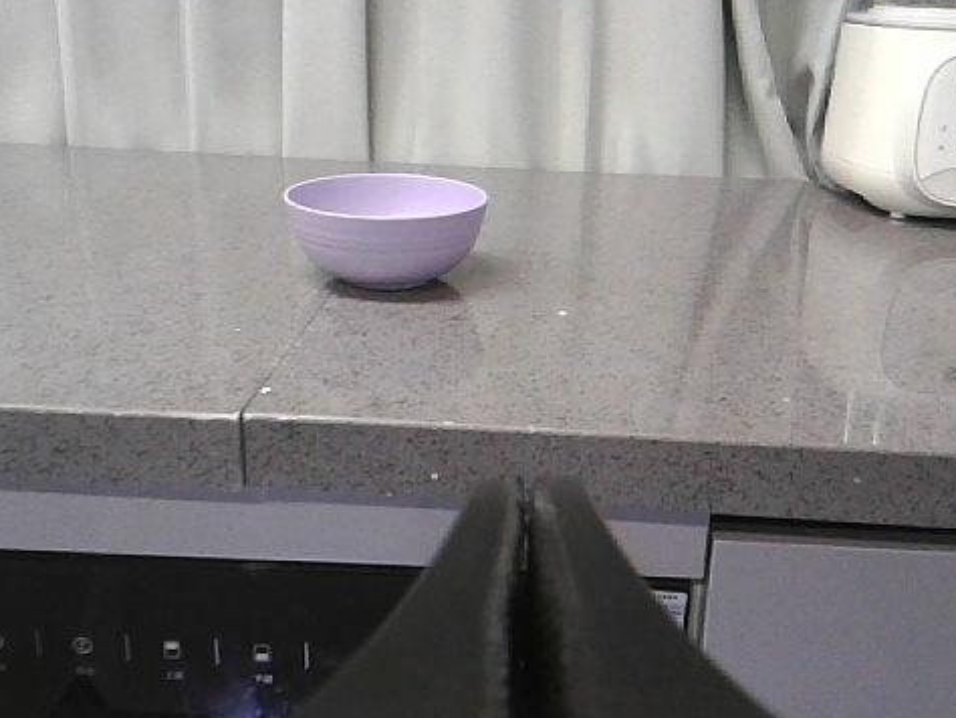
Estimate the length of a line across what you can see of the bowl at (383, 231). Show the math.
Physical size ≈ 11.5 cm
Edges: (295, 231), (479, 231)
Apparent size = 479 - 295 = 184 px
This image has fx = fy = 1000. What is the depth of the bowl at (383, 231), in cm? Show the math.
Distance from the camera = focal length × physical size / apparent size = 1000 × 11.5 / 184 = 62.5 cm
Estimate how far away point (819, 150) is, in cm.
106.0
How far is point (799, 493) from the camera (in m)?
0.47
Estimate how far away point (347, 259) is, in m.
0.62
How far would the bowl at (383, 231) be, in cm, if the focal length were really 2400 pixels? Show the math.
Distance from the camera = focal length × physical size / apparent size = 2400 × 11.5 / 184 = 150.0 cm
